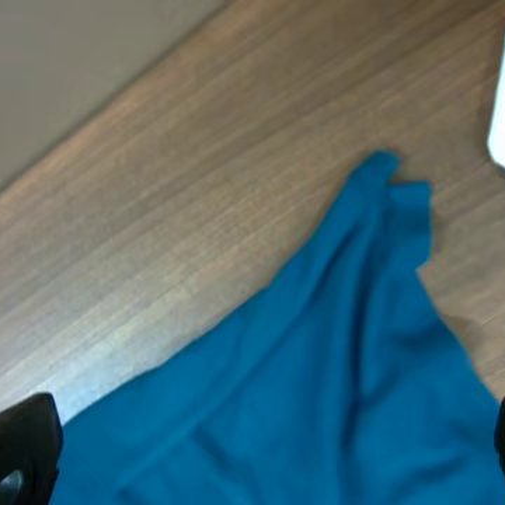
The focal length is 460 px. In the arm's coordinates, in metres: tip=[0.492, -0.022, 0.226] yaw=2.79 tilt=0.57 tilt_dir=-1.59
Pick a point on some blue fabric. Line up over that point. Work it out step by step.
Blue fabric: pixel (324, 406)
Where the gripper would land: (355, 337)
Gap right in the image ≈ -0.022 m
Gap up in the image ≈ -0.048 m
Image right, in the arm's axes = (cos(yaw), sin(yaw)) = (cos(2.79), sin(2.79)) = (-0.939, 0.344)
Image up, in the arm's axes = (-sin(yaw), cos(yaw)) = (-0.344, -0.939)
Move = gap right * image right + gap up * image up = -0.022 * (-0.939, 0.344) + (-0.048) * (-0.344, -0.939) = (0.037, 0.038) m
Goal = tip + move = (0.492, -0.022) + (0.037, 0.038) = (0.529, 0.016) m
Length of the move = sqrt(0.037^2 + 0.038^2) = 0.053 m
Lined up before the move (within 0.02 m)? 0.053 >= 0.02, so no
